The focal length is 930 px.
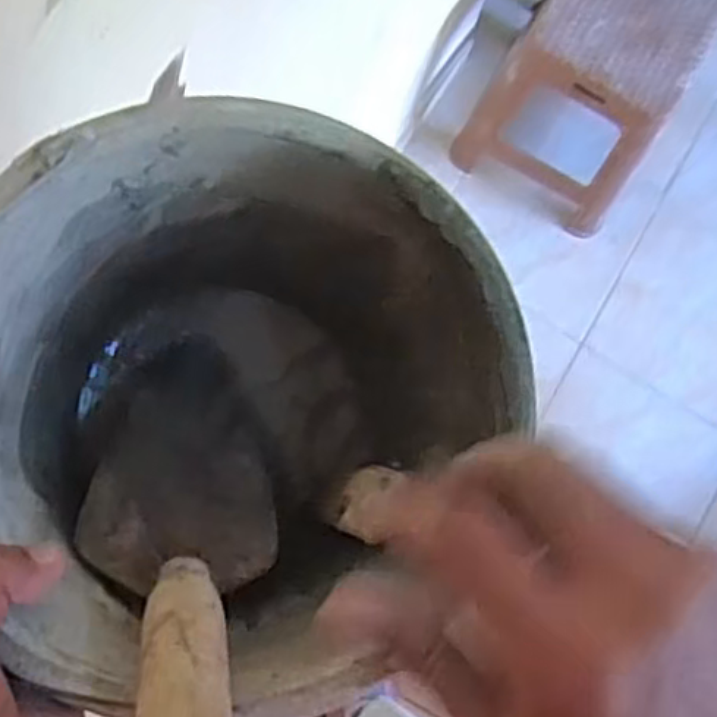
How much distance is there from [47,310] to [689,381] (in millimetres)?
1706

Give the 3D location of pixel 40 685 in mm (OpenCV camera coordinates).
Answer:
(-117, 120, 343)

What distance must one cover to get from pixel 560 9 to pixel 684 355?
0.77 m

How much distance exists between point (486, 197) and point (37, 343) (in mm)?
1506

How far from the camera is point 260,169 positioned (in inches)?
16.35

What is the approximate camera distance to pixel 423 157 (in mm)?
1850

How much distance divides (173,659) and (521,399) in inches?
6.91

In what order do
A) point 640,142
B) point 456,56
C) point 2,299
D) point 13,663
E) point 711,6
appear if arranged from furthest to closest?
point 456,56 > point 640,142 > point 711,6 > point 2,299 > point 13,663

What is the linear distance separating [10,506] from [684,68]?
1.43 m

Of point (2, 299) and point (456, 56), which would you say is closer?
point (2, 299)

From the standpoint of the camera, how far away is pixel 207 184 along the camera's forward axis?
0.42 m

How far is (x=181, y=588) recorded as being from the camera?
36.5 centimetres

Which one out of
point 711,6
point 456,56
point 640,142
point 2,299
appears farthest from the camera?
point 456,56

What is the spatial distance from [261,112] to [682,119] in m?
1.87

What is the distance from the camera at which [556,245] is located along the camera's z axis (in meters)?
1.92

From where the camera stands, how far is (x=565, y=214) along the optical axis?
6.209 ft

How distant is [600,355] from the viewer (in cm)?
190.3

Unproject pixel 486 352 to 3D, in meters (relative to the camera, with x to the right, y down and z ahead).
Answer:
(0.057, -0.003, 0.410)

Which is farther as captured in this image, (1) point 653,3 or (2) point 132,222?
(1) point 653,3

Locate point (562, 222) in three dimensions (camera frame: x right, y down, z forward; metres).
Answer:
(0.418, -0.279, 1.896)

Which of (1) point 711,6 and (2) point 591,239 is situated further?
(2) point 591,239

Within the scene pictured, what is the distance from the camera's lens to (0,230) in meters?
0.37

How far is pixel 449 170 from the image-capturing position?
1.89 meters
